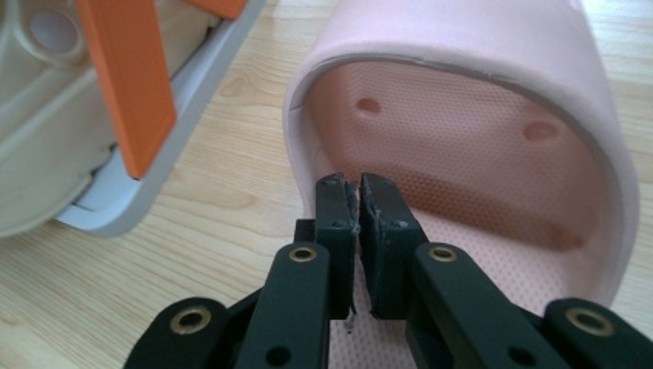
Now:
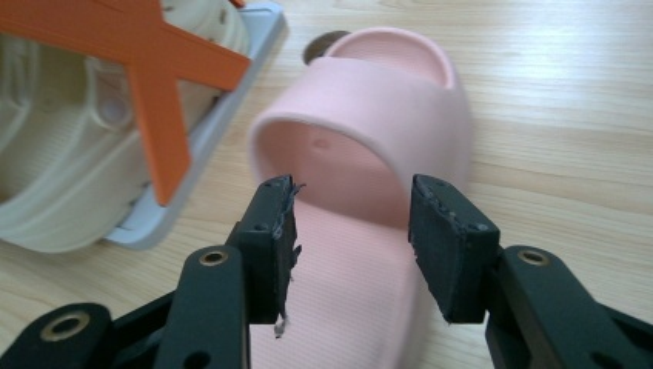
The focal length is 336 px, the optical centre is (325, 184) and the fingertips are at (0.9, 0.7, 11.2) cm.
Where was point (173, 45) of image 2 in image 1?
out of view
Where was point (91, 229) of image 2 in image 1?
[36, 208]
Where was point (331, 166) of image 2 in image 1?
[380, 136]
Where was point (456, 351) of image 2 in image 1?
out of view
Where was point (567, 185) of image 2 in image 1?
out of view
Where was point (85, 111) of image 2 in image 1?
[5, 31]
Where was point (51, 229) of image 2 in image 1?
out of view
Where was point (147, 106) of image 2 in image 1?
[105, 31]
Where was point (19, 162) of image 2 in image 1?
out of view
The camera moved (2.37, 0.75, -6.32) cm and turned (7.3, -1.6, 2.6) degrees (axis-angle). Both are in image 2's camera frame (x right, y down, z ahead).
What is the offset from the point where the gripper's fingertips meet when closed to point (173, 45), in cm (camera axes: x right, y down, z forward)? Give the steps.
In image 1: out of view, so can't triangulate
Depth ≈ 21.1 cm
Right of the camera ≈ -9.7 cm
Down from the camera ≈ -8.8 cm
Offset = (right, down, depth) − fingertips = (-9.7, -8.8, 21.1) − (0.9, 0.7, 11.2) = (-10.6, -9.5, 9.9) cm
Is that point where the fingertips would close? no
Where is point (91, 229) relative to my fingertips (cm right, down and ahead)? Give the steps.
In image 1: (36, 208)
Lens distortion: small
Without the rotation = (36, 208) rotated by (-7.3, 1.6, -2.6) degrees = (49, 264)
Shift in x = 49 − 91 = -42 px
Pixels from centre = 49 − 325 = -276 px
Depth = (focal length × move right − pixels from centre × move ahead) ÷ shift = (336 × 2.37 − (-276) × (-6.32)) ÷ (-42) = (796.32 − 1744.32) ÷ (-42) = -948 ÷ (-42) = 22.6 cm
Right of the camera ≈ -16.0 cm
Down from the camera ≈ 3.1 cm
Offset = (right, down, depth) − fingertips = (-16.0, 3.1, 22.6) − (0.9, 0.7, 11.2) = (-16.9, 2.4, 11.4) cm
Is that point where the fingertips would close? no
